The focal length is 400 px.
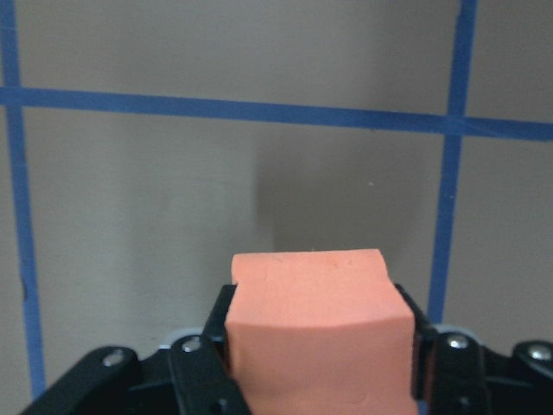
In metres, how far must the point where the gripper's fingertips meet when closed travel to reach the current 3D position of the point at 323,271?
0.013

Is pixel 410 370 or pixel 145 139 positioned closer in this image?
pixel 410 370

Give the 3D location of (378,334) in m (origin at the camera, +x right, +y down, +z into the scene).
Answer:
(0.030, 0.041, 0.129)

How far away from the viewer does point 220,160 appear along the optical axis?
22.4 cm

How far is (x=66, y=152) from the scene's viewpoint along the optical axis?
8.83 inches

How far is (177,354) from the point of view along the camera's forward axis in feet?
0.344

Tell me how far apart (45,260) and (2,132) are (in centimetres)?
7.6

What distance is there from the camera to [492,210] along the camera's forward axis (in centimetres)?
22.8

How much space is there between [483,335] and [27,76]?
0.298m

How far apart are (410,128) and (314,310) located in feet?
0.423

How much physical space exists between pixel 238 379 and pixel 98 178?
0.498 ft

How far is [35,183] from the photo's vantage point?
8.97 inches

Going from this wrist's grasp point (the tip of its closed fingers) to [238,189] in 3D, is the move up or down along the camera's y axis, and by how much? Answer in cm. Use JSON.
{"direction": "up", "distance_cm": 4.8}

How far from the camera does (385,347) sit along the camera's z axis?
0.129 metres

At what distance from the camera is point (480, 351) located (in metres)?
0.104

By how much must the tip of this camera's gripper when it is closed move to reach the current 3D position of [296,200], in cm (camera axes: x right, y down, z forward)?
(-0.4, -4.2, 6.9)

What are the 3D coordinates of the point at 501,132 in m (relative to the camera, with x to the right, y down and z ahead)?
(0.119, -0.040, 0.220)

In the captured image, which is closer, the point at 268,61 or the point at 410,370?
the point at 410,370

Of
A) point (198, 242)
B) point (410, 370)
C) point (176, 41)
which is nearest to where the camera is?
point (410, 370)

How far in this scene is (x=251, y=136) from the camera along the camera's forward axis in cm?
22.2

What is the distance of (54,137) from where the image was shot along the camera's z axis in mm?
223

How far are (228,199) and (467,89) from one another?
143 mm

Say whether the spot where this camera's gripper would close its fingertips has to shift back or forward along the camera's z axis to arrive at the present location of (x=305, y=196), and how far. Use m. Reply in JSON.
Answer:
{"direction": "forward", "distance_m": 0.069}

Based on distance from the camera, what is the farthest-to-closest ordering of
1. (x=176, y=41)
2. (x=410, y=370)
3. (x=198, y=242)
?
1. (x=198, y=242)
2. (x=176, y=41)
3. (x=410, y=370)

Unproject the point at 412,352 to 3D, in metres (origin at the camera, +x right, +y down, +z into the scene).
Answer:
(0.038, 0.042, 0.118)

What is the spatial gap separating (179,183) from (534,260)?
20.8cm
